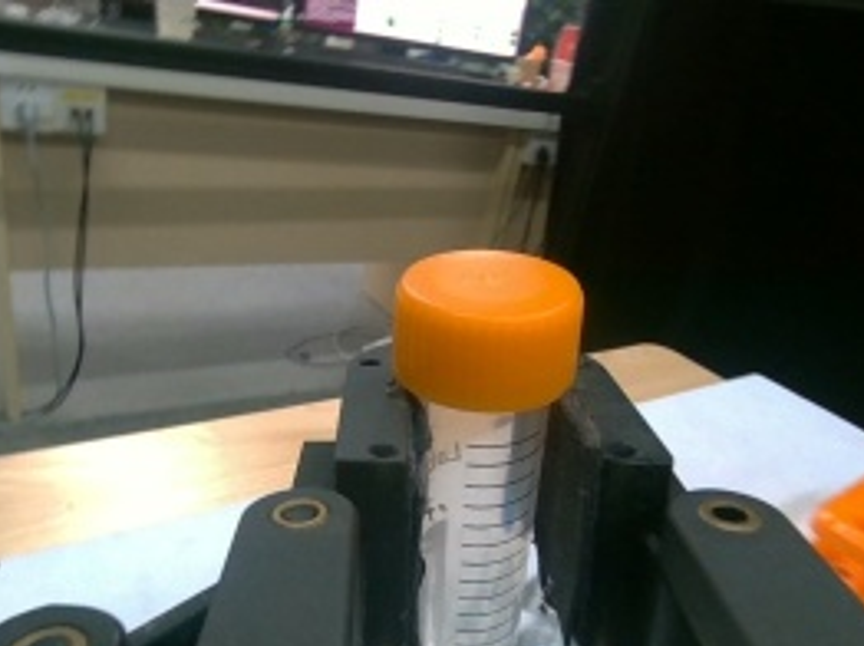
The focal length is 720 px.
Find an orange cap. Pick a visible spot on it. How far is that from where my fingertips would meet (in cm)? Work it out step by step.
Where the fingertips would meet: pixel (459, 408), depth ≈ 11.2 cm
Orange cap: pixel (486, 327), depth ≈ 8.5 cm
Ahead = object depth − fingertip depth = 8.5 − 11.2 = -2.7 cm
Right of the fingertips ≈ 0.1 cm
Down from the fingertips ≈ -1.0 cm
Straight-line distance = √(ahead² + right² + down²) = √((-2.7)² + 0.1² + (-1.0)²) = 2.9 cm
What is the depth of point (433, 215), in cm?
178.0
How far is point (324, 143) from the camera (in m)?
1.539
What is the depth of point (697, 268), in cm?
137.0
